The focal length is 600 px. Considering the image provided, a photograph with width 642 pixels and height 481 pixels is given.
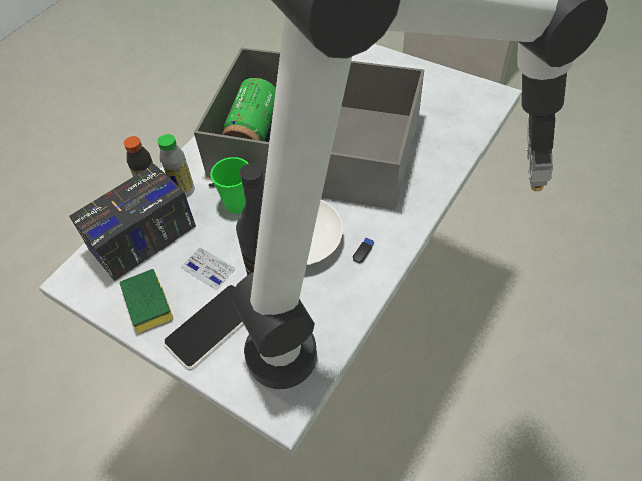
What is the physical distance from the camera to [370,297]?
1.000 meters

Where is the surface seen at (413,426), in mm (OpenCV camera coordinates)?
(252, 506, 1632)

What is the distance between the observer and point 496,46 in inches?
88.28

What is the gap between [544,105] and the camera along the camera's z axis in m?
0.785

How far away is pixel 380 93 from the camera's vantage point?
1.226 metres

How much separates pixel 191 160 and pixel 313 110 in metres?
0.712

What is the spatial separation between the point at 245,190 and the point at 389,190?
14.28 inches

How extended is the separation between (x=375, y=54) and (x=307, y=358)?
0.794 m

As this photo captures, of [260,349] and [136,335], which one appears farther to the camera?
[136,335]

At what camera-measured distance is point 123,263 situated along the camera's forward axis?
1028mm

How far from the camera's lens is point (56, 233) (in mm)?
2087

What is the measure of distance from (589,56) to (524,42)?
2.101 m

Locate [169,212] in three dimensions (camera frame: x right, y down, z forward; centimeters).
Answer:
(-26.5, -4.8, 103.2)

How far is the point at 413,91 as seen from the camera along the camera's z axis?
1.201m

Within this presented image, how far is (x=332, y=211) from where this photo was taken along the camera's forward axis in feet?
3.533

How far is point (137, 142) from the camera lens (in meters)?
1.060

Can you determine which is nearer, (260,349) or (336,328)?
(260,349)

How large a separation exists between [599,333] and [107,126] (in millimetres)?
1948

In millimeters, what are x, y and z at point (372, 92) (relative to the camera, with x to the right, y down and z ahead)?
(106, -304, 1230)

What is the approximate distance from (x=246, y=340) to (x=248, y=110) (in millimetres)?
453
